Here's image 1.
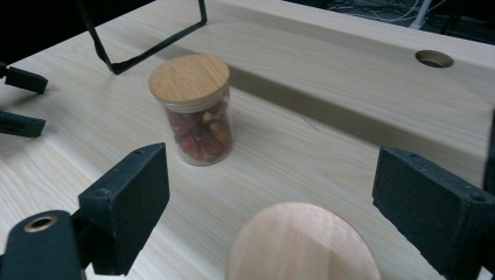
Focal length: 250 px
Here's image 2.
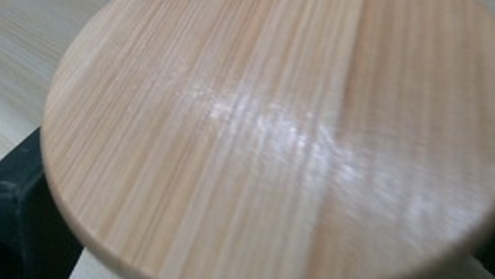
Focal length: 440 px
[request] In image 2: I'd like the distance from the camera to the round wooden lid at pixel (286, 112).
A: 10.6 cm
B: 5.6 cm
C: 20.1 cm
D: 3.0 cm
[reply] B
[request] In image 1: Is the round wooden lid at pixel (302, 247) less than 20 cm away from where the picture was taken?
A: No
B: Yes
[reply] B
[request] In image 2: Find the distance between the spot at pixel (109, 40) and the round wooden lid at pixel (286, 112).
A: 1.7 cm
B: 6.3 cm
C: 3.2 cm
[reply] C
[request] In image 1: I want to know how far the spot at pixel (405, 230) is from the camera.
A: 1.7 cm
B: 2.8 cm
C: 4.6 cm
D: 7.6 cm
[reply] D
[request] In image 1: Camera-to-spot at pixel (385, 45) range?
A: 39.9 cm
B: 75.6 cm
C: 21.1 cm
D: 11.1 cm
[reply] A
